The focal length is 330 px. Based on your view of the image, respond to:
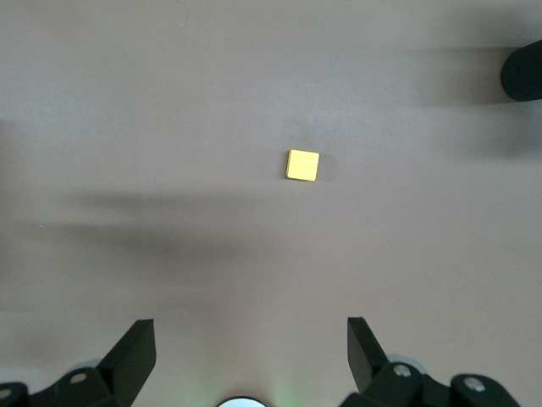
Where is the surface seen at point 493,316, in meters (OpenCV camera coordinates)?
(0.461, 0.234, 0.679)

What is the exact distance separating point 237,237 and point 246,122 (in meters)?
0.223

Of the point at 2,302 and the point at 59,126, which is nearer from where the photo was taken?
the point at 59,126

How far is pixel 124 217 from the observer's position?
642mm

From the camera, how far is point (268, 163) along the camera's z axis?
0.624 meters

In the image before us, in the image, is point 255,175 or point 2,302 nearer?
point 255,175

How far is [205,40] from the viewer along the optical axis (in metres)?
0.584

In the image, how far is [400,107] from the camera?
23.83 inches

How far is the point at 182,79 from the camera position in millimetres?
596

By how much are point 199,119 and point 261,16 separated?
212 millimetres

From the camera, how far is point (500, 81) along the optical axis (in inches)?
23.54

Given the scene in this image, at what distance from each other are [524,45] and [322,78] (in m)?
0.369

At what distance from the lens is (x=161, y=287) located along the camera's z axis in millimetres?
668

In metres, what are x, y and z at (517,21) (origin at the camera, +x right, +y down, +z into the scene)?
(0.435, -0.326, 0.579)

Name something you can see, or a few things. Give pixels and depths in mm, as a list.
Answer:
- block (304,165): 581 mm

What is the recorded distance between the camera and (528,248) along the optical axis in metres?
0.652

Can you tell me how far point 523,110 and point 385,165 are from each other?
0.897 feet

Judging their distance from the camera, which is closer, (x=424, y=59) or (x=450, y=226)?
(x=424, y=59)
